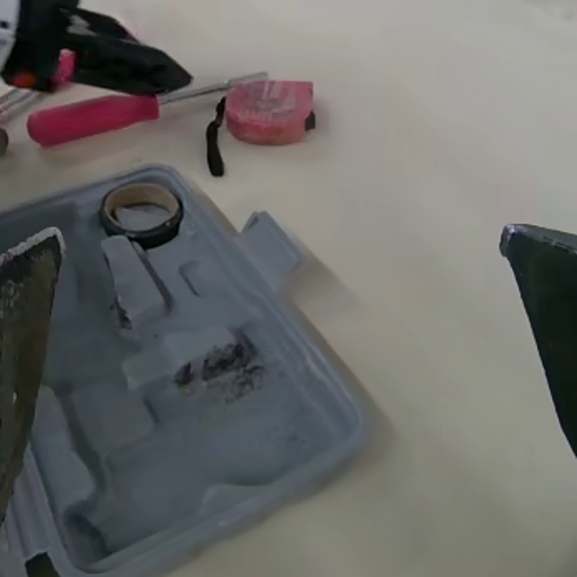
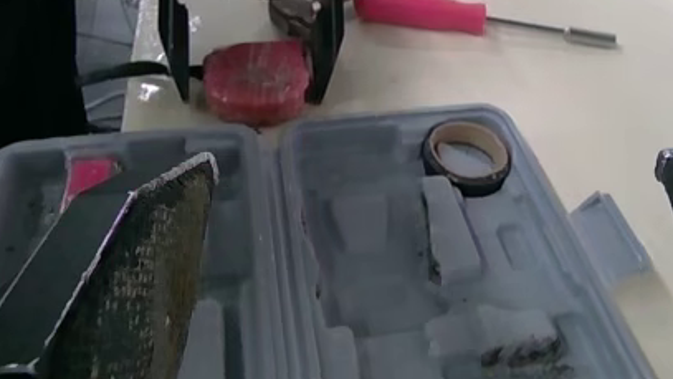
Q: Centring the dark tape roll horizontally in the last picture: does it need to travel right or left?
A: left
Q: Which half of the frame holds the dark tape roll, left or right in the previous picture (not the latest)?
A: left
